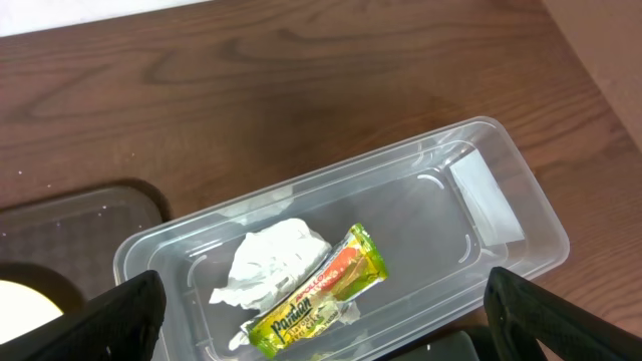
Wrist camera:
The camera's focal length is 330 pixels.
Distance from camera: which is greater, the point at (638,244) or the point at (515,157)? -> The point at (638,244)
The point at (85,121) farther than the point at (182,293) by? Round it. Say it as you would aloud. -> Five centimetres
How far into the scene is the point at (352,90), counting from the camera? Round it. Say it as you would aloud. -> Thirty-nine centimetres
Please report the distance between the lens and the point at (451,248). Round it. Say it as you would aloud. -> Thirty-four centimetres
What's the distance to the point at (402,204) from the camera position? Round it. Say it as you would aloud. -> Thirty-five centimetres
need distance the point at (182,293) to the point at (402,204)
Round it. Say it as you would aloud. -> Twenty-three centimetres
